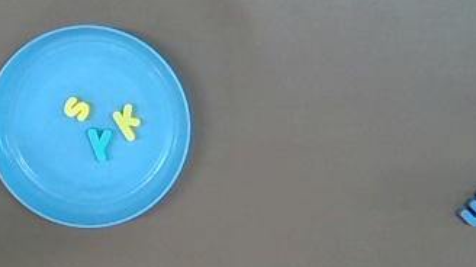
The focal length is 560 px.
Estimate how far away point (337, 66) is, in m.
0.562
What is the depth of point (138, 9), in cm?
55.4
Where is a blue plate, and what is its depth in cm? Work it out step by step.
Pixel: (22, 161)
Edge pixels: (87, 25), (87, 227)
Size in the image = 227 − 25 = 202 px
Actual size ≈ 19.8 cm
Depth = focal length × actual size ÷ size in the image = 560 × 19.8 ÷ 202 = 54.9 cm
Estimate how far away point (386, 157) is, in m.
0.573
